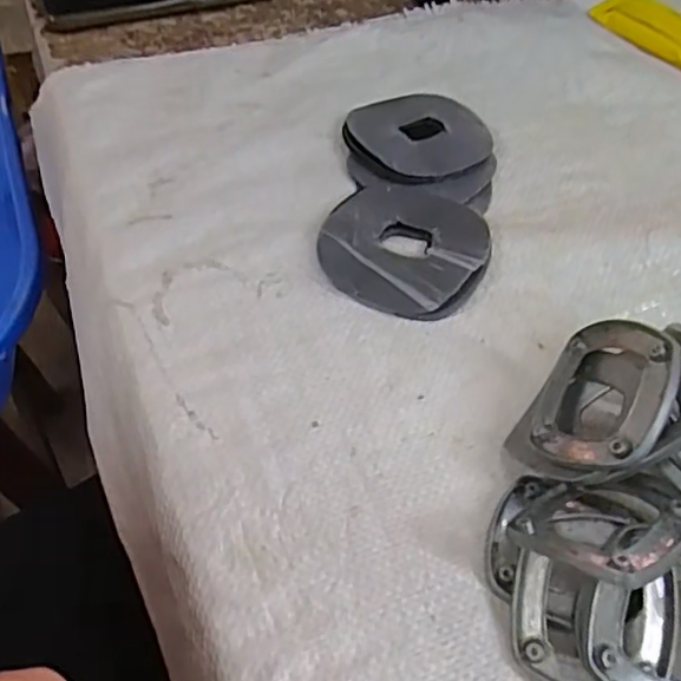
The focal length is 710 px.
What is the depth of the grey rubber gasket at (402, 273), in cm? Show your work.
Opposite edges: (316, 250), (491, 250)
True size: about 9.1 cm
Apparent size = 491 - 316 = 175 px
Depth = focal length * true size / apparent size = 710 * 9.1 / 175 = 36.9 cm
